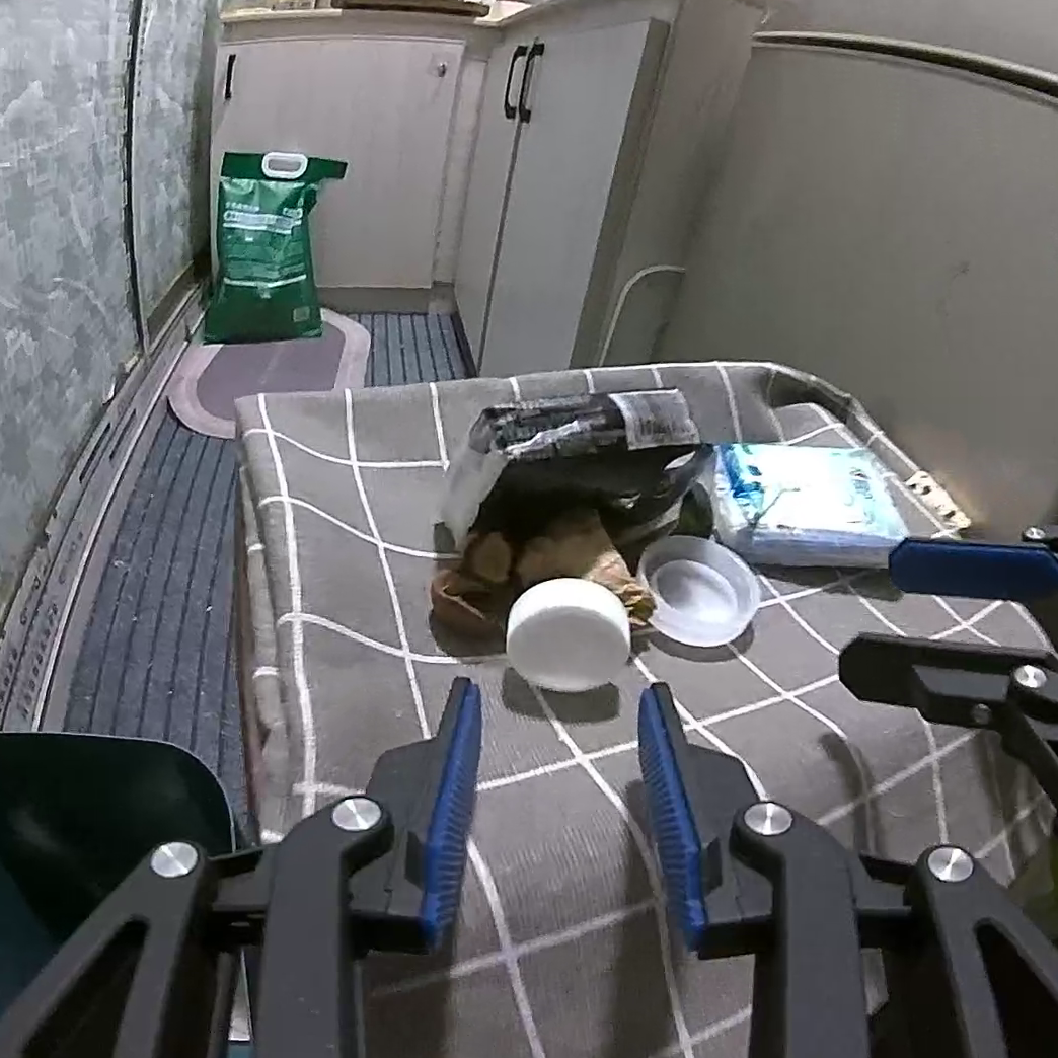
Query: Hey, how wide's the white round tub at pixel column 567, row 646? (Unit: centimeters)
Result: About 3.1 cm, judging by the image.
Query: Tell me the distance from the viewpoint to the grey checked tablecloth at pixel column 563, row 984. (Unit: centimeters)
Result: 9.9 cm, roughly.
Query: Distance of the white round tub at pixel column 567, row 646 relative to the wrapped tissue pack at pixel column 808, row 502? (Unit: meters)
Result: approx 0.122 m
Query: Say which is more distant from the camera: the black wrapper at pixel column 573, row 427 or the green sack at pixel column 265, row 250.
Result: The green sack is the farther one.
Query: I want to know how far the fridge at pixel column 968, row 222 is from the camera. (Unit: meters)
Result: Close to 0.233 m.
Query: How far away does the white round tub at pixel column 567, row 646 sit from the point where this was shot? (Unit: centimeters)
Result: Estimated at 15.1 cm.
